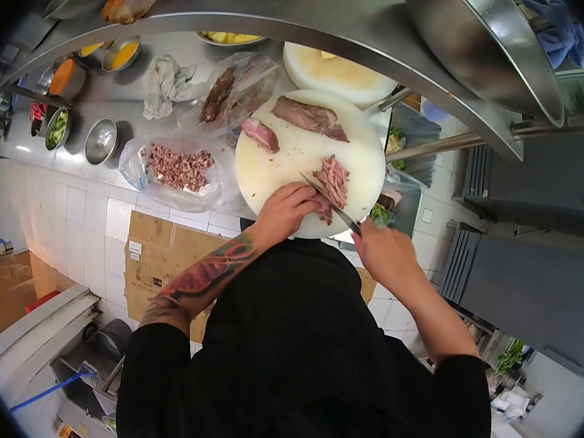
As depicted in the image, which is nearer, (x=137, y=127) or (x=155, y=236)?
(x=137, y=127)

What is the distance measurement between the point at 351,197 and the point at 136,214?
145.0 centimetres

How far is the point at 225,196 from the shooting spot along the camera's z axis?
0.520 metres

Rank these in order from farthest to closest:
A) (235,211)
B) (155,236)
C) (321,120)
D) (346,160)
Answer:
(155,236), (235,211), (346,160), (321,120)

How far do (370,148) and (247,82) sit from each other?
0.364 metres

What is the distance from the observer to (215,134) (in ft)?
1.573

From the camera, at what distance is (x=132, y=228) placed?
4.252 feet

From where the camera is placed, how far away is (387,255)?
319 mm

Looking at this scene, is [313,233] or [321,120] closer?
[321,120]

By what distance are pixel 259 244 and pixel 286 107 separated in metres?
0.301

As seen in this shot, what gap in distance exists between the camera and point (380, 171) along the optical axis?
522 mm

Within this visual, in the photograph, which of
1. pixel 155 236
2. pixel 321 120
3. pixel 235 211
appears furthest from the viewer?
pixel 155 236

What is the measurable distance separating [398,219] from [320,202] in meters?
0.667

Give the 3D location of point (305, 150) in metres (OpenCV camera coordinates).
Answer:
(0.032, -0.160, 0.512)

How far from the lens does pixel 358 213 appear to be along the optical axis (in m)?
0.529

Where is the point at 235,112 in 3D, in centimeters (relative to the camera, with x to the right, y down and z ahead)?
(-13.2, -24.5, 46.9)

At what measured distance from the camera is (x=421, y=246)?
1593 mm

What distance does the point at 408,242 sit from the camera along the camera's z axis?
33.9 cm

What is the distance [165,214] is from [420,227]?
1.848 meters

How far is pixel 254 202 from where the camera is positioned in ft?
1.669

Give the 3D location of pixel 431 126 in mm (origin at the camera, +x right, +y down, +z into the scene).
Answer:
(681, -462, 888)

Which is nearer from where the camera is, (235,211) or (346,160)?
(346,160)

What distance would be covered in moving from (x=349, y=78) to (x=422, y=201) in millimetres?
1301
